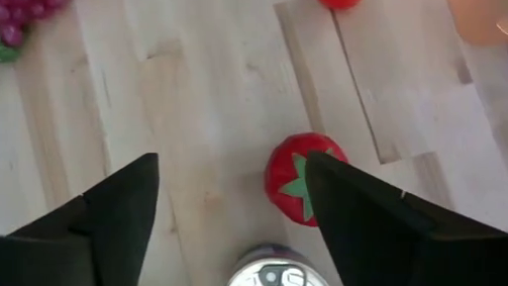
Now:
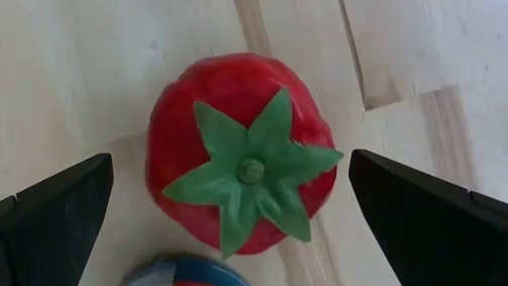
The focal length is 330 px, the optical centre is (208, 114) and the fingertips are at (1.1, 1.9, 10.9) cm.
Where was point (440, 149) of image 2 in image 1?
[428, 188]
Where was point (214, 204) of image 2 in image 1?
[301, 197]
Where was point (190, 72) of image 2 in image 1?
[288, 139]
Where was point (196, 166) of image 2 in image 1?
[293, 179]
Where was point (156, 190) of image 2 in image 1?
[273, 191]
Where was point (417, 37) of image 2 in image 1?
[408, 125]
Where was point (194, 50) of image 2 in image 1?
[282, 129]
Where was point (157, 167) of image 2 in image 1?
[275, 181]
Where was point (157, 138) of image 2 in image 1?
[275, 168]
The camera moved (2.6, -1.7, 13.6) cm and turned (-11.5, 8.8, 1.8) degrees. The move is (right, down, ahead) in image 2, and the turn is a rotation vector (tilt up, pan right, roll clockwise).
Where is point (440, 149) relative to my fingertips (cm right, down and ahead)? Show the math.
Match in image 1: (428, 188)
Lens distortion: small
With the camera's turn undone = (428, 188) rotated by (11.5, -8.8, -1.8) degrees = (358, 112)
Parallax in x = 358 - 440 = -82 px
Pixels from centre = 358 - 208 = 150 px
Depth = (focal length · move right - pixels from centre · move ahead) / parallax = (330 · 2.6 - 150 · 13.6) / (-82) = (858 - 2040) / (-82) = -1182 / (-82) = 14.4 cm
Right of the camera ≈ 10.3 cm
Down from the camera ≈ 1.5 cm
From the fingertips = (right, down, depth) - fingertips = (10.3, 1.5, 14.4) - (1.1, 1.9, 10.9) = (9.2, -0.4, 3.5) cm
Would closing now pinch that exact spot? no
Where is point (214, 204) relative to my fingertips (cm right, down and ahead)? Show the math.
Match in image 1: (301, 197)
Lens distortion: small
With the camera's turn undone = (301, 197) rotated by (11.5, -8.8, -1.8) degrees = (248, 126)
Parallax in y = 126 - 204 = -78 px
Pixels from centre = 126 - 114 = 12 px
Depth = (focal length · move down - pixels from centre · move ahead) / parallax = (330 · (-1.7) - 12 · 13.6) / (-78) = (-561 - 163.2) / (-78) = -724.2 / (-78) = 9.3 cm
Right of the camera = (x - centre x) · depth / focal length = (214 - 208) · 9.3 / 330 = 0.2 cm
Down from the camera = (y - centre y) · depth / focal length = (204 - 114) · 9.3 / 330 = 2.5 cm
From the fingertips = (right, down, depth) - fingertips = (0.2, 2.5, 9.3) - (1.1, 1.9, 10.9) = (-0.9, 0.6, -1.6) cm
Would closing now pinch that exact spot? yes
